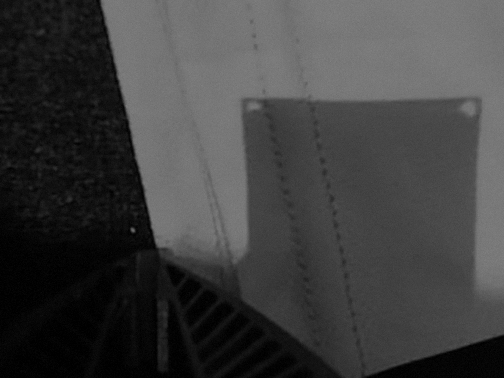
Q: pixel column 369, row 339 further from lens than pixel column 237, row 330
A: yes
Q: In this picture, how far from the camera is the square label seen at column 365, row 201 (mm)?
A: Around 138mm.
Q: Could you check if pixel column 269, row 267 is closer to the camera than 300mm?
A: yes
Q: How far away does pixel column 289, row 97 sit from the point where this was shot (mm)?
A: 132mm from the camera.
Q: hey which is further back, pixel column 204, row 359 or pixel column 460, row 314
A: The more distant is pixel column 460, row 314.
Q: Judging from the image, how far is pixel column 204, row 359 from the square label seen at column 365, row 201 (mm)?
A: It comes to 51mm.
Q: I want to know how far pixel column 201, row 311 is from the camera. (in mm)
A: 114mm.
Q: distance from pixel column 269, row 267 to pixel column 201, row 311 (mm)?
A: Roughly 29mm.
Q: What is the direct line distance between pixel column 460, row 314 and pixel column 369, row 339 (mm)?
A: About 19mm.
